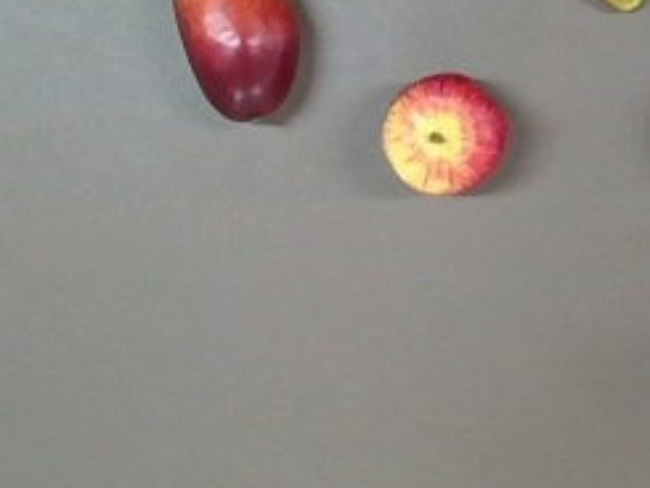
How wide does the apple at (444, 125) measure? ~0.068m
